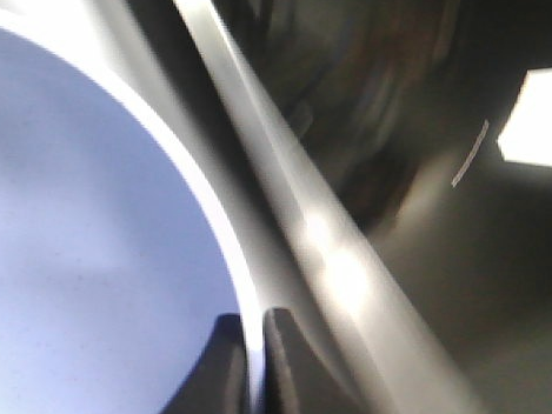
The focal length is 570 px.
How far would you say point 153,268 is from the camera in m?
0.158

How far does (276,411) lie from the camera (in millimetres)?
87

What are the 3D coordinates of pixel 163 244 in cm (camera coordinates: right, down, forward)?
(-3.0, 1.0, 15.2)

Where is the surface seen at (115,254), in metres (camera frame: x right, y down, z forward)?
(-0.046, 0.014, 0.165)

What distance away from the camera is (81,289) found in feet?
0.565

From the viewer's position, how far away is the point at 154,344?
0.530 feet

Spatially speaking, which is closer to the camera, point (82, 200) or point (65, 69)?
point (65, 69)

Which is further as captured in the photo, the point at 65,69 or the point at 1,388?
the point at 1,388

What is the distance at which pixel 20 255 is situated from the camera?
174mm

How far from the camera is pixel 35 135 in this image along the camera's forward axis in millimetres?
154

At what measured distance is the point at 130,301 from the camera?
0.543 ft

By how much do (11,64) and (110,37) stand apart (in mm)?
148

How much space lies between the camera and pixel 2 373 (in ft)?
0.581

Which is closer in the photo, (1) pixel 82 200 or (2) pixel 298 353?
(2) pixel 298 353

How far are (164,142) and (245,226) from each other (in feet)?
0.547

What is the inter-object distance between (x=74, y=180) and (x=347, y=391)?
19.6 centimetres

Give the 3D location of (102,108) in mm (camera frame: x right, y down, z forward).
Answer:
(-41, -23, 135)

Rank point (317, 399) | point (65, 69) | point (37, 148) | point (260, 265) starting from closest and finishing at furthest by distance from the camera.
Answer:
point (317, 399) → point (65, 69) → point (37, 148) → point (260, 265)

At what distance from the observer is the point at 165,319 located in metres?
0.159

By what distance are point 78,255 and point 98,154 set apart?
0.038 meters

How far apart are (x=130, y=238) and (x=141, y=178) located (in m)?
0.023

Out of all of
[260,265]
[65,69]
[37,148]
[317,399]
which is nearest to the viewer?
[317,399]

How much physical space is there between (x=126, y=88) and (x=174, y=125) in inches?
6.33
